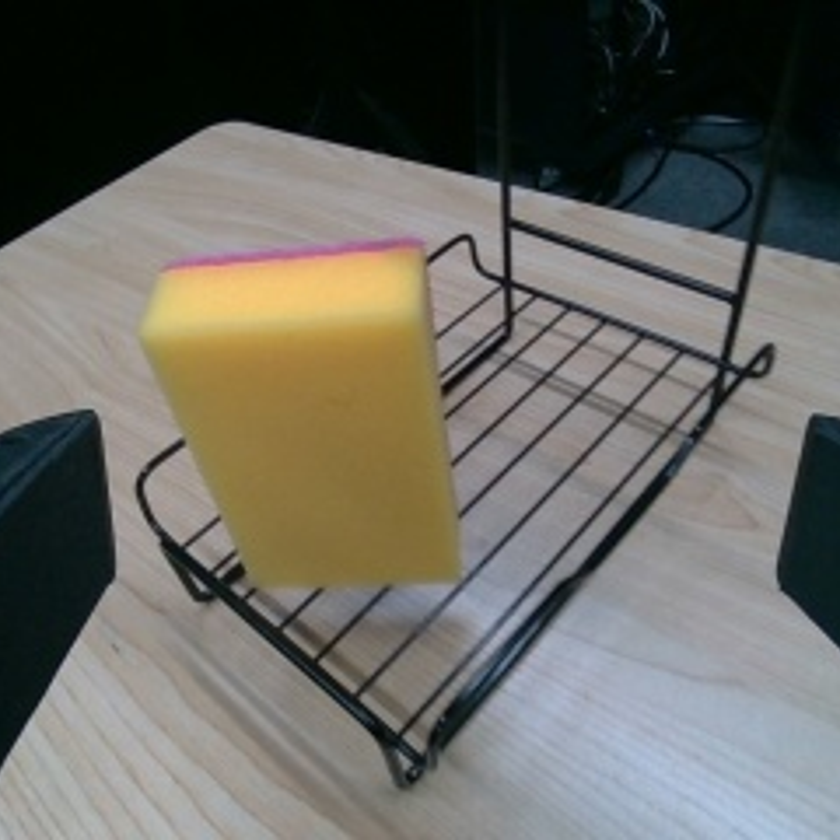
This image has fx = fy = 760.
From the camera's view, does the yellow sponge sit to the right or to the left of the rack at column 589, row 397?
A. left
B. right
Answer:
A
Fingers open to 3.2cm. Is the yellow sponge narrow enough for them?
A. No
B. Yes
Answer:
A
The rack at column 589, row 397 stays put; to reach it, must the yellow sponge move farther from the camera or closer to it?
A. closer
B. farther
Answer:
B
